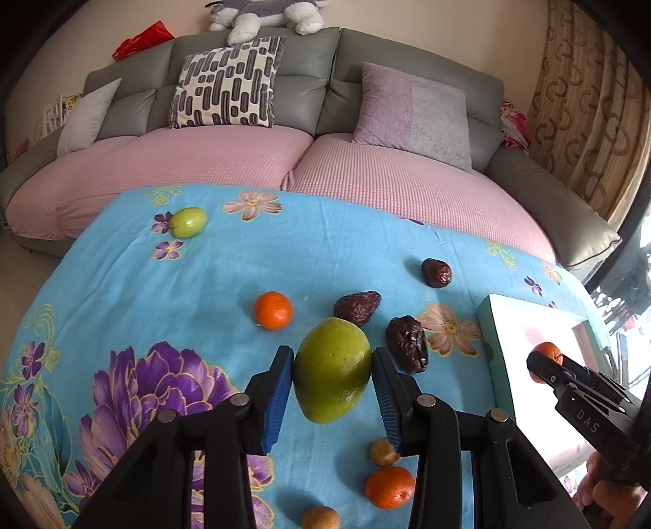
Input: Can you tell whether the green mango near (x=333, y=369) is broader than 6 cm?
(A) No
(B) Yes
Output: A
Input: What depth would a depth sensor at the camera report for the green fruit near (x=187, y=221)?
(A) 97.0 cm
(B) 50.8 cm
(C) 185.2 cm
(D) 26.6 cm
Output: D
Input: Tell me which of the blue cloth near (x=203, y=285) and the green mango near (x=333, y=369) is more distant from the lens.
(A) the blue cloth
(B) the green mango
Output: A
